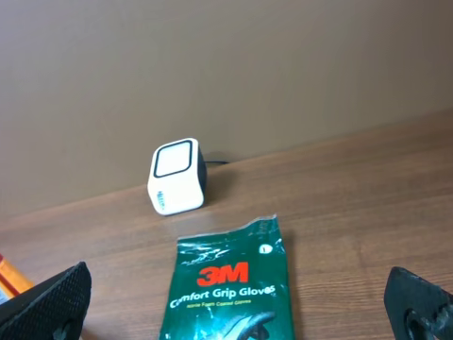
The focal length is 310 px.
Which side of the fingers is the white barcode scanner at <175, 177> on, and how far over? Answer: Left: 107 millimeters.
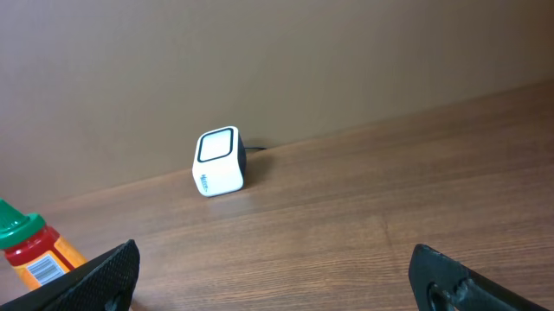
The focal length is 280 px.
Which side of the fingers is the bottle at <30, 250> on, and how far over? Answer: Left: 241 millimeters.
